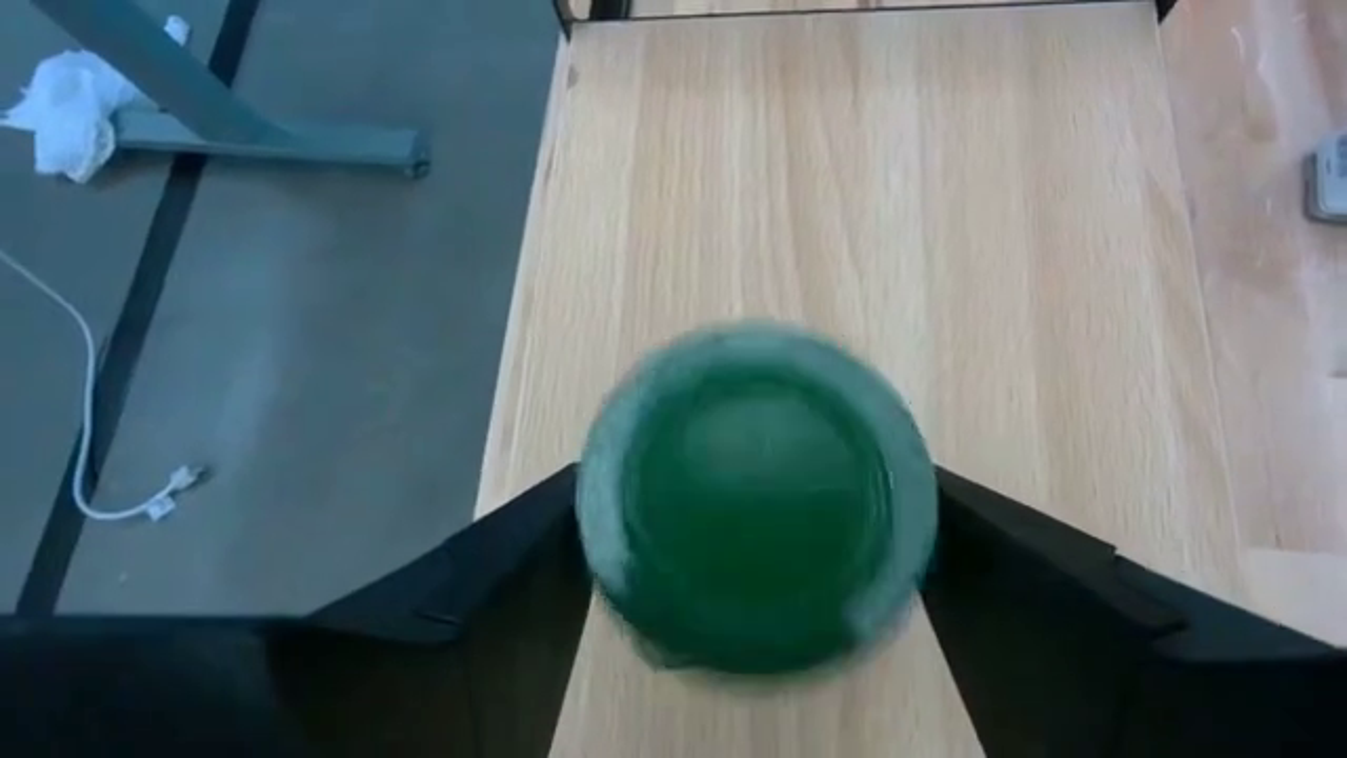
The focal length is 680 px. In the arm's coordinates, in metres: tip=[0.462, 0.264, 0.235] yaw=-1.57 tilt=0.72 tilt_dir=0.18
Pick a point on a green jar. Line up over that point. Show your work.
Green jar: pixel (760, 495)
Spot straight below the gripper: (742, 503)
Offset right in the image ≈ 0.005 m
Offset up in the image ≈ -0.005 m
Image right, in the arm's axes = (cos(yaw), sin(yaw)) = (cos(-1.57), sin(-1.57)) = (0.001, -1.000)
Image up, in the arm's axes = (-sin(yaw), cos(yaw)) = (1.000, 0.001)
Move = offset right × image right + offset up × image up = 0.005 × (0.001, -1.000) + (-0.005) × (1.000, 0.001) = (-0.005, -0.005) m
Goal = tip + move = (0.462, 0.264) + (-0.005, -0.005) = (0.457, 0.259) m
Distance to move = √((-0.005)² + (-0.005)²) = 0.007 m
Lined up before the move (within 0.02 m)? 0.007 < 0.02, so yes
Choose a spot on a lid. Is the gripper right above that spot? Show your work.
Lid: pixel (630, 525)
Spot straight below the gripper: (742, 503)
Offset right in the image ≈ -0.011 m
Offset up in the image ≈ -0.008 m
Image right, in the arm's axes = (cos(yaw), sin(yaw)) = (cos(-1.57), sin(-1.57)) = (0.001, -1.000)
Image up, in the arm's axes = (-sin(yaw), cos(yaw)) = (1.000, 0.001)
Move = offset right × image right + offset up × image up = -0.011 × (0.001, -1.000) + (-0.008) × (1.000, 0.001) = (-0.008, 0.011) m
Goal = tip + move = (0.462, 0.264) + (-0.008, 0.011) = (0.454, 0.275) m
Distance to move = √((-0.008)² + 0.011²) = 0.014 m
Lined up (within 0.02 m)? 0.014 < 0.02, so yes
